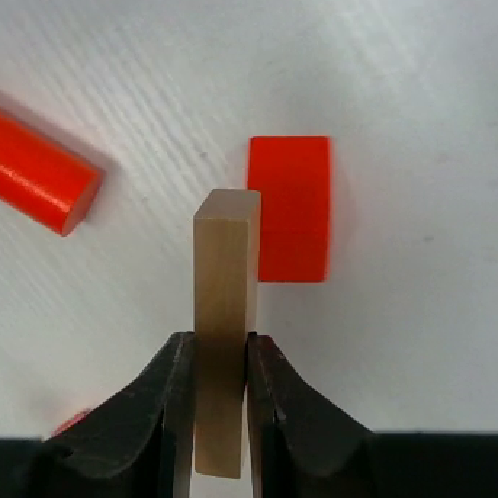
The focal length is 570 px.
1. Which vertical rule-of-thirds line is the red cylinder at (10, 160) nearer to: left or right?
Left
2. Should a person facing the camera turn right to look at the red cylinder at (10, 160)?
Yes
